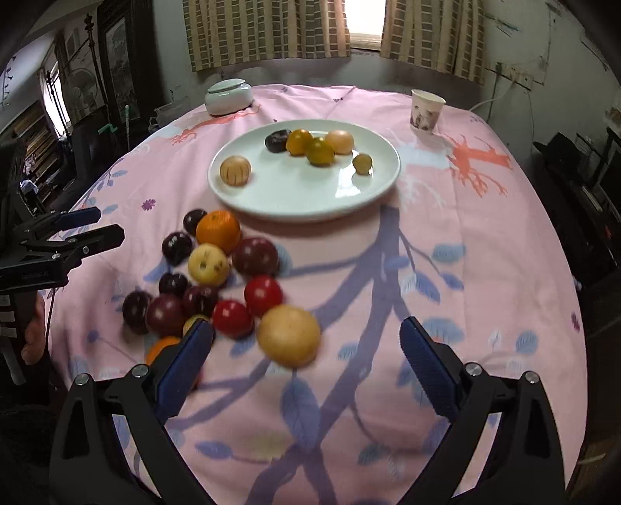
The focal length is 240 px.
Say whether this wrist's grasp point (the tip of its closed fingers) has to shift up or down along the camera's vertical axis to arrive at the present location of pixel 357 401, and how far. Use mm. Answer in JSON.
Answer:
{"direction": "down", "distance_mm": 68}

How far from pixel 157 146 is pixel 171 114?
0.743m

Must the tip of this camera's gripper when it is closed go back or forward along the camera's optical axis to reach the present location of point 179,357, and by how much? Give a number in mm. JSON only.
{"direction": "back", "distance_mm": 53}

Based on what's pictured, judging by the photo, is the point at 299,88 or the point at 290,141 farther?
the point at 299,88

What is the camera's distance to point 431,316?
179 mm

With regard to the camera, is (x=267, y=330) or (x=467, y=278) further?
(x=467, y=278)

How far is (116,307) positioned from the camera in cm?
19.7

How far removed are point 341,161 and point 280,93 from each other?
490mm

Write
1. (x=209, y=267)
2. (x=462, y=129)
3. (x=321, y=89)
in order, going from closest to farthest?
(x=209, y=267)
(x=462, y=129)
(x=321, y=89)

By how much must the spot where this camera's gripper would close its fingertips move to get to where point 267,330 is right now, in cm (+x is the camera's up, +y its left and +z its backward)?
(-1.6, 2.9, -2.6)

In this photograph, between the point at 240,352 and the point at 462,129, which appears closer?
the point at 240,352

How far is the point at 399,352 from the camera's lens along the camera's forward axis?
16.3cm

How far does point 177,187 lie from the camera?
1.068 feet

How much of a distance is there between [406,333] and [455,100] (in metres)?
1.242

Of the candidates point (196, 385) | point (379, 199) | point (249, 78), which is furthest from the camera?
point (249, 78)

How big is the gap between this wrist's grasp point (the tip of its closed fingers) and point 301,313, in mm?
36

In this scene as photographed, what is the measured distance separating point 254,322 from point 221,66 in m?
1.392

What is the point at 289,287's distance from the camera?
210mm

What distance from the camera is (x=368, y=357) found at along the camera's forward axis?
0.164 meters

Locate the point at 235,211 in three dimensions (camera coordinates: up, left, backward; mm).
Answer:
(52, 87, -278)

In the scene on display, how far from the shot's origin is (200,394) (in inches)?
5.80

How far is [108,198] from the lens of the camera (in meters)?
0.335

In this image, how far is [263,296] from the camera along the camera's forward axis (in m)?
0.178

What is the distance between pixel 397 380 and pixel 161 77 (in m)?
1.994

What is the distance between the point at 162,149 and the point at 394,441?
0.625 m

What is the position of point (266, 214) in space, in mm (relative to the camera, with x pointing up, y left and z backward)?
(37, 39, -224)

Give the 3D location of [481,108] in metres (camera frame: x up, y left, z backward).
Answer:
(0.694, -0.832, -0.745)
